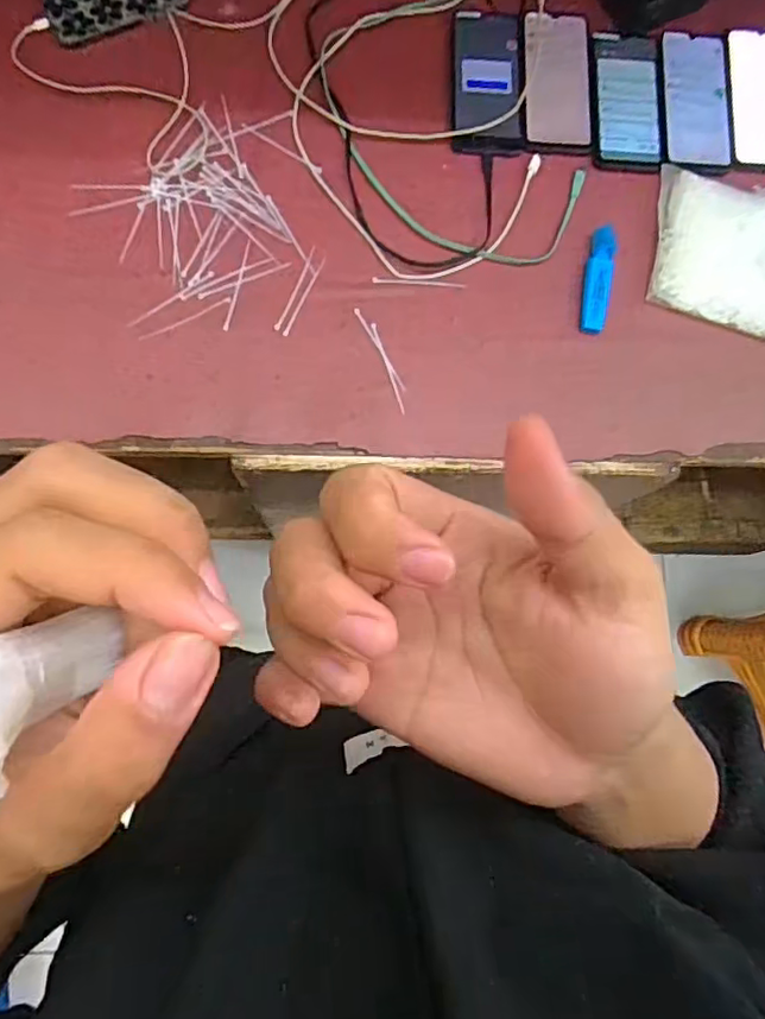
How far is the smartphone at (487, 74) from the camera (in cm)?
70.5
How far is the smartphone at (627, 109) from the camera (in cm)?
71.5
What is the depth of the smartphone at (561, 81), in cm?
70.7
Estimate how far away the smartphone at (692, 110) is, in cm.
72.0
